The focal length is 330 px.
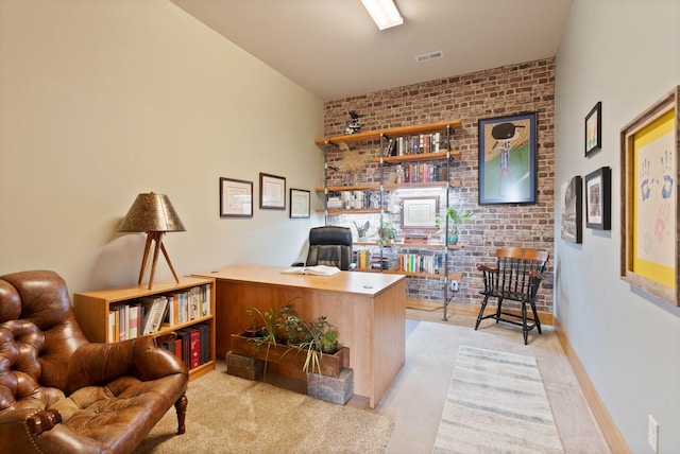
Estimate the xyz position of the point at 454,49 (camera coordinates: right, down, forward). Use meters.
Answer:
(1.28, -1.99, 3.64)

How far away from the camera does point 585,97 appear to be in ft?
8.03

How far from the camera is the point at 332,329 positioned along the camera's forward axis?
2.30 meters

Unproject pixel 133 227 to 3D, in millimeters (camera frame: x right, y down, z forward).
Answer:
(-1431, 4, 2256)

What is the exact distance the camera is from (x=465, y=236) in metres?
4.31

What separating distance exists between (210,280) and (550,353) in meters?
3.11

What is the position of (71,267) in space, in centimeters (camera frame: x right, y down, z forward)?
(-184, 28, 223)

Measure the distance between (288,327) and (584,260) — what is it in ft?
7.33

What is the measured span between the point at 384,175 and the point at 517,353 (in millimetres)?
2830

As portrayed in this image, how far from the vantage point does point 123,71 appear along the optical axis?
8.25 feet

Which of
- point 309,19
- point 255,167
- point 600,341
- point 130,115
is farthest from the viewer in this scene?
point 255,167

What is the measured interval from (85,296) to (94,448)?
4.28ft

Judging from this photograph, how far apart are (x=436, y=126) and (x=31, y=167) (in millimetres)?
3970

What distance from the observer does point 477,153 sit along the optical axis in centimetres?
423

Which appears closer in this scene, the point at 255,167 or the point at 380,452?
the point at 380,452

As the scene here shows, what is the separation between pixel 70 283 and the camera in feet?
7.31

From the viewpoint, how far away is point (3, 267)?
191 centimetres

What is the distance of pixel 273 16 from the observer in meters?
3.04

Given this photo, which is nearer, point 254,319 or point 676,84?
point 676,84

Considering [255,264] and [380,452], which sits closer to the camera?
[380,452]

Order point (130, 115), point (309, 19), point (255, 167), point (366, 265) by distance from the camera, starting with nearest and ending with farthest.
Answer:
point (130, 115), point (309, 19), point (255, 167), point (366, 265)

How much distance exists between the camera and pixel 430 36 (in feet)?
11.1

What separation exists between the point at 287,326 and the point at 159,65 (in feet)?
7.99
